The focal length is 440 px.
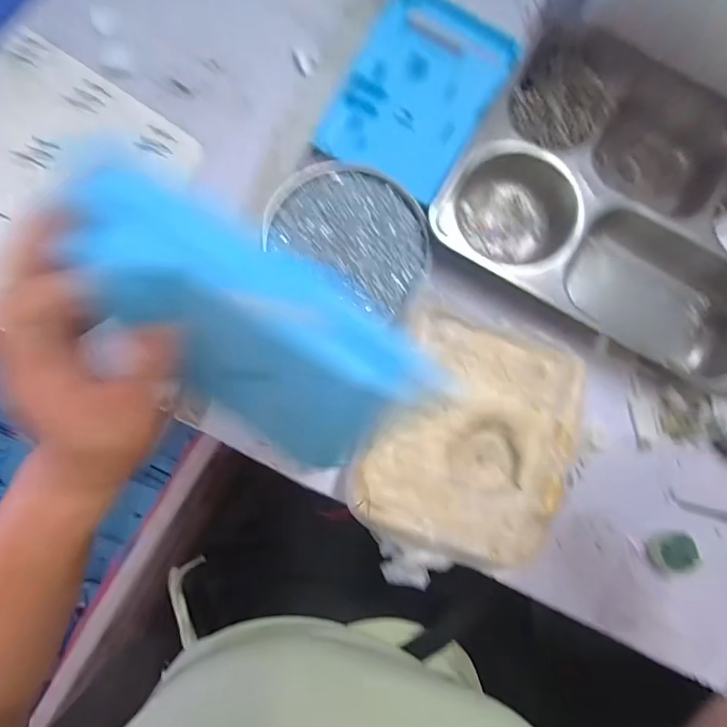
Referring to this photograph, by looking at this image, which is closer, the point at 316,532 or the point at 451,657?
the point at 451,657

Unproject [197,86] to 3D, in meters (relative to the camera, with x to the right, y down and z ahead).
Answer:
(-0.147, -0.242, 0.394)

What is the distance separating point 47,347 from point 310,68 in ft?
1.142

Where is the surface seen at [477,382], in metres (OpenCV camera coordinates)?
(0.090, 0.017, 0.355)

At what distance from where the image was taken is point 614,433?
0.384 m

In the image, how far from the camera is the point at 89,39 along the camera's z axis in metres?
0.389

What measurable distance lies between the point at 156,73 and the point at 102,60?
0.048 meters

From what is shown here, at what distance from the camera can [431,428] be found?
0.345 meters

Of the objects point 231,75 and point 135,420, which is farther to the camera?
point 231,75

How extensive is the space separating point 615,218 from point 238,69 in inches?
13.76

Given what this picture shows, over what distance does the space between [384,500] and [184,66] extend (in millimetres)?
412

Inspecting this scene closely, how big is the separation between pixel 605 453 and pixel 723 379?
11.1cm

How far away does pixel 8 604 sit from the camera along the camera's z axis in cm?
22.3

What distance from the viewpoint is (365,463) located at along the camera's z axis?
0.338 m

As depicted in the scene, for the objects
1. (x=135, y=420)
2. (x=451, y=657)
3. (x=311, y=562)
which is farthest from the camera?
(x=311, y=562)

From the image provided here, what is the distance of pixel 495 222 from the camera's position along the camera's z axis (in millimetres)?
397

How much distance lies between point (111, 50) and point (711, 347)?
0.578 metres

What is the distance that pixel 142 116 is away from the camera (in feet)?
1.255

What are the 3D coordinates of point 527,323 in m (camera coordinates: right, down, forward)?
(0.136, -0.031, 0.377)

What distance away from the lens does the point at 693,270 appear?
0.389 meters

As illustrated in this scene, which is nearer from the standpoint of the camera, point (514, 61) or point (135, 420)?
point (135, 420)

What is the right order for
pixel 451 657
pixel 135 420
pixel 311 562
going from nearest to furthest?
1. pixel 135 420
2. pixel 451 657
3. pixel 311 562

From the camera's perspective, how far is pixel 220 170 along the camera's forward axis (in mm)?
374
